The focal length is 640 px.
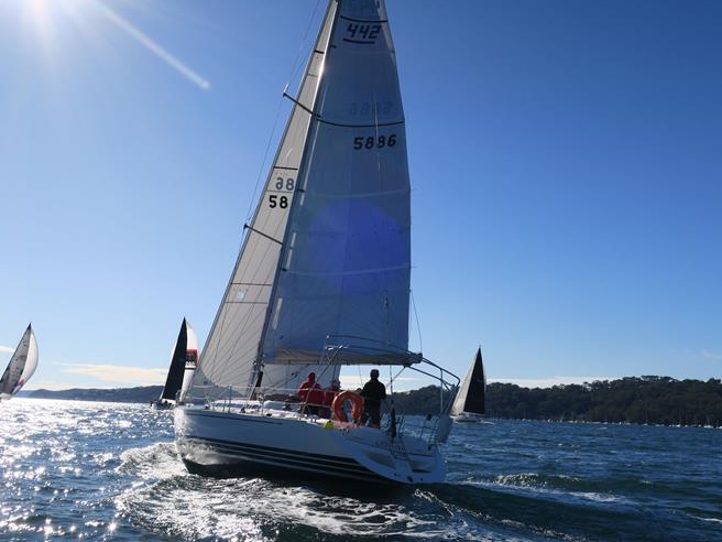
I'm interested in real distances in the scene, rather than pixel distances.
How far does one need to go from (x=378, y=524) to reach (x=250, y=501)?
265cm

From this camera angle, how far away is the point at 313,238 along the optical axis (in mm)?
16087

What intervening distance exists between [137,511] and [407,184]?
9913mm

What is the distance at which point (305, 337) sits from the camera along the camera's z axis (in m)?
15.9

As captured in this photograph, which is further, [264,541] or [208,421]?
[208,421]

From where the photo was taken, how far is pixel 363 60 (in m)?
17.1

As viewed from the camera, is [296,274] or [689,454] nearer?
[296,274]

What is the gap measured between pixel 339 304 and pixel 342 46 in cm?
689

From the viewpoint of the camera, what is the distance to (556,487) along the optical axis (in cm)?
1653

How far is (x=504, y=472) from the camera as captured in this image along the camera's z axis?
789 inches

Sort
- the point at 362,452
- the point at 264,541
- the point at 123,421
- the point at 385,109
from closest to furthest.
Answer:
the point at 264,541
the point at 362,452
the point at 385,109
the point at 123,421

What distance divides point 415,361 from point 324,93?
7.41 metres

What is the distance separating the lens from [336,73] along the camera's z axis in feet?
55.7

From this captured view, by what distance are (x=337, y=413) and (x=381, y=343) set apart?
3201mm

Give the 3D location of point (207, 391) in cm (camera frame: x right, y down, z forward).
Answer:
(-409, 321, 1718)

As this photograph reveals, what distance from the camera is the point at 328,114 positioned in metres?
16.8

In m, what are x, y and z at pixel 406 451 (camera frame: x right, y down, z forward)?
(0.90, 3.55, 12.60)

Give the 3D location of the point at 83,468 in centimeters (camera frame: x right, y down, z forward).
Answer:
(-757, 538, 1763)

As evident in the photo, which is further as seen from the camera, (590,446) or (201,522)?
(590,446)

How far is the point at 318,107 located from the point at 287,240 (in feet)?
12.0

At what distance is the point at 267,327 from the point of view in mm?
16030

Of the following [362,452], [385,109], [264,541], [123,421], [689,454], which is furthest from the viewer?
[123,421]

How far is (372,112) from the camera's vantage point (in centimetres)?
1691
